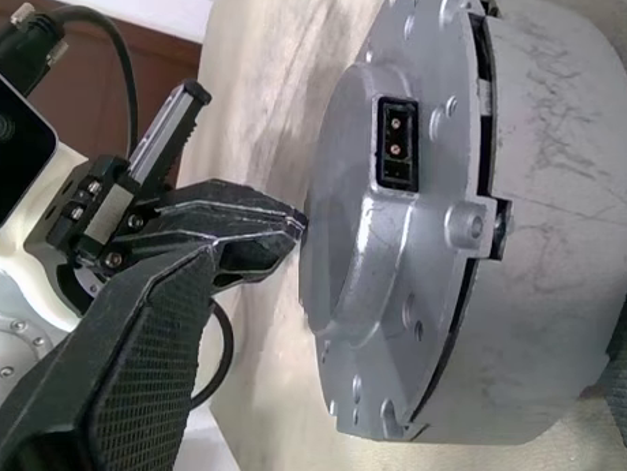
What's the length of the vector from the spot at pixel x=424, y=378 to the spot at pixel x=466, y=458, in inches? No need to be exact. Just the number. 2
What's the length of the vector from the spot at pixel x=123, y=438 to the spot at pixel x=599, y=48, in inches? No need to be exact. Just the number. 3
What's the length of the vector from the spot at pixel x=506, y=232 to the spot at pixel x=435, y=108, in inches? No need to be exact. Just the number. 1
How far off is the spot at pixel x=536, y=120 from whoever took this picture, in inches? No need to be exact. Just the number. 3
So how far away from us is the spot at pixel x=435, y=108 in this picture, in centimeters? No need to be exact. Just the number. 8
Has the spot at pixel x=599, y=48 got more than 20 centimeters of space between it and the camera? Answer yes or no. No.
